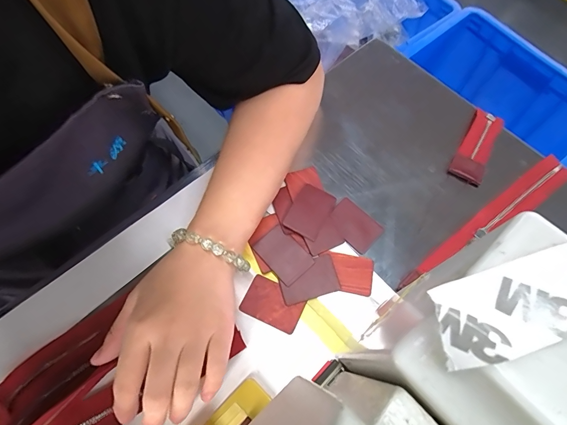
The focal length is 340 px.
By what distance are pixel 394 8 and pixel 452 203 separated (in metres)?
0.44

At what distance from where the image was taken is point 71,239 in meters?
0.41

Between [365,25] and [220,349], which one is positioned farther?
[365,25]

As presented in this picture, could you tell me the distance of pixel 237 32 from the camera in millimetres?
242

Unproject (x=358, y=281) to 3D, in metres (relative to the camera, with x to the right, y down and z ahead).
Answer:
(0.068, 0.063, 0.307)

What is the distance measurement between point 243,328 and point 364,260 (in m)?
0.12

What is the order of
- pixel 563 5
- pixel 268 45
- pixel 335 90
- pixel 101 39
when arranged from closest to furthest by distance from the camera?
pixel 101 39 < pixel 268 45 < pixel 335 90 < pixel 563 5

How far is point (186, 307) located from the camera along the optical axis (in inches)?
10.05

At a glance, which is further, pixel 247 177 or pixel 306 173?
pixel 306 173

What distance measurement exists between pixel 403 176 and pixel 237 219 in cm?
18.3

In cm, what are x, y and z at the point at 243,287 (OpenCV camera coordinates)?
(-3.6, 6.9, 31.8)

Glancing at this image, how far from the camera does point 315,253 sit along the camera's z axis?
1.046 ft

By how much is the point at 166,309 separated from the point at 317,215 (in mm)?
157

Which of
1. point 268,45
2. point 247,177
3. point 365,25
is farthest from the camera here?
point 365,25

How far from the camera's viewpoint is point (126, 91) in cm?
22.9

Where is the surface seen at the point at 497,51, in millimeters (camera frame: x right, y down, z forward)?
(461, -347, 705)

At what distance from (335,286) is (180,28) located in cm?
23.1

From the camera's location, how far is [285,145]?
313mm

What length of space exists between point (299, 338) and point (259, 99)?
21.4 centimetres

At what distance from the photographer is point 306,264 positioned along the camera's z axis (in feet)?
1.04

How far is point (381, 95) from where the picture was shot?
40.1 cm

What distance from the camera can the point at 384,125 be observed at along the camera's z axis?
38.6 centimetres

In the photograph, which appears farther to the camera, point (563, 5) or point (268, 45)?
point (563, 5)
